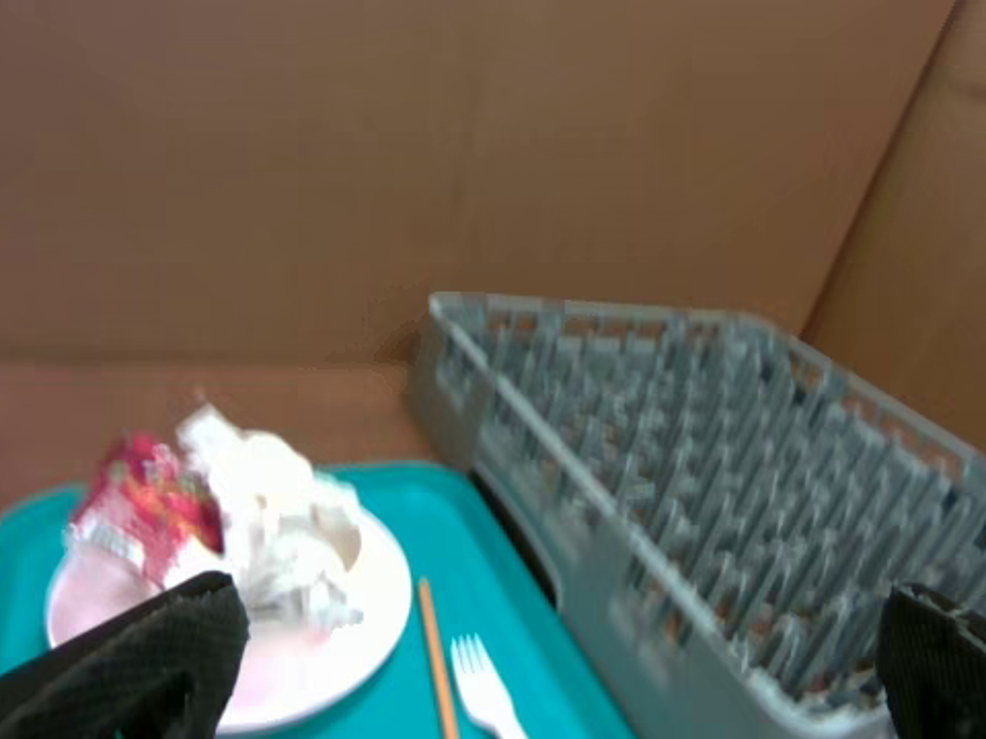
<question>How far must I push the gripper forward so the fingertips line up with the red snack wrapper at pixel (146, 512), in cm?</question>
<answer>Roughly 20.2 cm.</answer>
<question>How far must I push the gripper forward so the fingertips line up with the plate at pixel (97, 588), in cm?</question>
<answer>Roughly 19.8 cm.</answer>
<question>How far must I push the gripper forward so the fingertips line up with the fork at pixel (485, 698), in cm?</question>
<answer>Roughly 18.4 cm.</answer>
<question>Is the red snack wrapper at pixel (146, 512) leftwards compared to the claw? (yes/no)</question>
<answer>yes</answer>
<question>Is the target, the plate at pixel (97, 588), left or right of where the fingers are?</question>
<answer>Left, as far as I can tell.</answer>
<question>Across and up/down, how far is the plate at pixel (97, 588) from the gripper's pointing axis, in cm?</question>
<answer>You'd move 25.2 cm to the left and 19.1 cm down.</answer>
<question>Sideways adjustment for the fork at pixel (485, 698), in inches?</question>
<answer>1.7 in to the left, approximately.</answer>
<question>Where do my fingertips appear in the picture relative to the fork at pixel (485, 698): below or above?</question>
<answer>The fingertips appear above the fork at pixel (485, 698) in the picture.</answer>
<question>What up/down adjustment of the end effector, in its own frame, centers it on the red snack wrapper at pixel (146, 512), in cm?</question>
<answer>Go 14.2 cm down.</answer>
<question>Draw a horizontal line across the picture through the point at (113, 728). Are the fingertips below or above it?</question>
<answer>The fingertips appear above the point at (113, 728) in the picture.</answer>
